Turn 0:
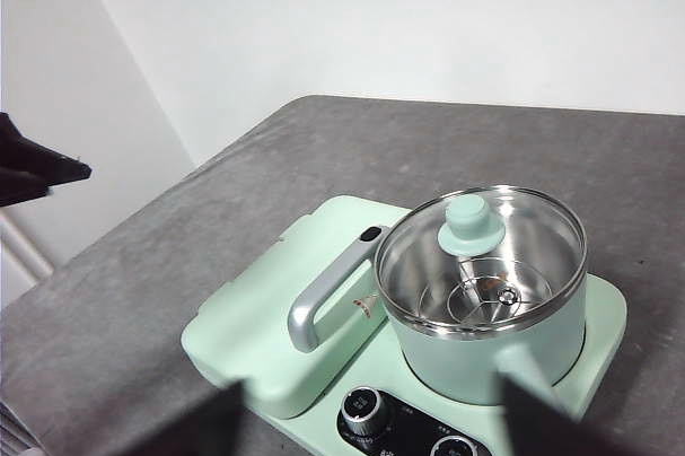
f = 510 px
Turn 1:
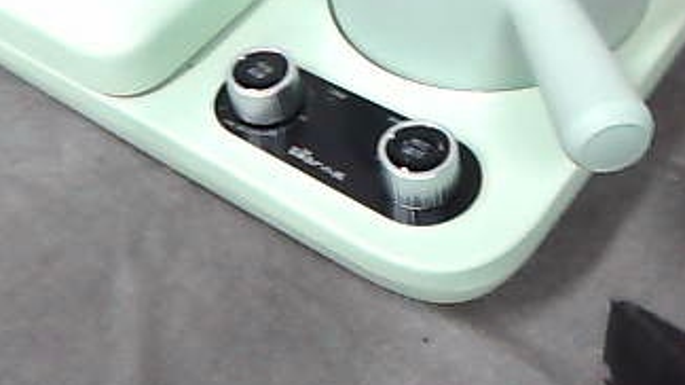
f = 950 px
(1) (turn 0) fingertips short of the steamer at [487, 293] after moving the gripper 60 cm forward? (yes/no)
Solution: No
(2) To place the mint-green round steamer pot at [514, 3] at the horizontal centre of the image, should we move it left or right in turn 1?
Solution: left
